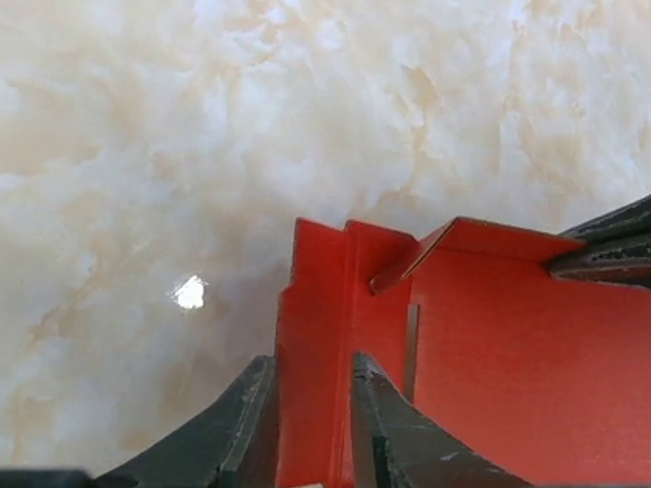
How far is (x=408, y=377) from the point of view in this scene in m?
0.191

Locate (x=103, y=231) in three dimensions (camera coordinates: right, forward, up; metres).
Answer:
(-0.067, 0.181, 0.004)

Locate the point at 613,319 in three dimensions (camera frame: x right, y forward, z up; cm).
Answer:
(10.6, 22.3, -2.8)

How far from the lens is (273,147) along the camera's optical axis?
0.715 ft

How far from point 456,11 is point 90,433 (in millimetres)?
236

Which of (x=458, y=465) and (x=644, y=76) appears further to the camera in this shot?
(x=644, y=76)

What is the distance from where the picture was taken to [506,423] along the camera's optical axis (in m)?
0.204

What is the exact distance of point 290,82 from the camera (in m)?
0.230

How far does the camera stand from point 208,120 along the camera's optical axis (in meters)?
0.209

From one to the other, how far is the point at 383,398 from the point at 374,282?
0.072 metres

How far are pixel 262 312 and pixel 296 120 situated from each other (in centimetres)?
7.4

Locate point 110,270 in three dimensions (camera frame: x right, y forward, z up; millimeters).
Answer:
(-64, 179, -8)

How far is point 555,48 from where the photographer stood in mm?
314

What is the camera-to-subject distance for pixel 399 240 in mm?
186

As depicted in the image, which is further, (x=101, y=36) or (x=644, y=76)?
(x=644, y=76)

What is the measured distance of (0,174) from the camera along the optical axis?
0.172 metres

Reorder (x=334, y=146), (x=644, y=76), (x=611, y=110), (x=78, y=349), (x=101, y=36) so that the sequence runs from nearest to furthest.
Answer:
(x=78, y=349)
(x=101, y=36)
(x=334, y=146)
(x=611, y=110)
(x=644, y=76)

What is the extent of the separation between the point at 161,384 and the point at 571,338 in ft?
0.467

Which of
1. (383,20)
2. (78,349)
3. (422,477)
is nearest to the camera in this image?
(422,477)

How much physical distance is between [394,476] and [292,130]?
0.165 m

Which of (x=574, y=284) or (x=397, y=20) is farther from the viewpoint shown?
(x=397, y=20)

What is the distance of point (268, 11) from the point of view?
0.234m

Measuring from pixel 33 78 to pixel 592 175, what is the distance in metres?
0.249
